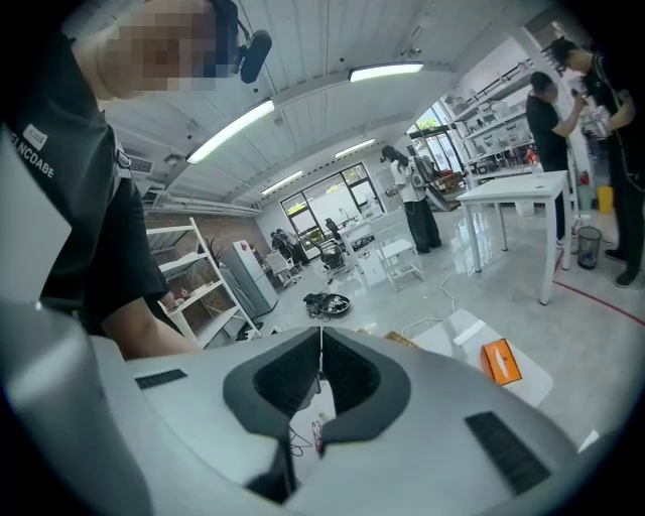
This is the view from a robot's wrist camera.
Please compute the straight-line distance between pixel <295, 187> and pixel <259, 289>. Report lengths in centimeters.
307 centimeters.

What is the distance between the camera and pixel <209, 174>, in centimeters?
222 centimeters.

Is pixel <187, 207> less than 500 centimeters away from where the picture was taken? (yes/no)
Yes.

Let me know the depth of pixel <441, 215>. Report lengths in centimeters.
312 centimeters.

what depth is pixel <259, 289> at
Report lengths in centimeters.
267 centimeters.

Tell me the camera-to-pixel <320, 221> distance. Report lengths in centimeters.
438 centimeters.

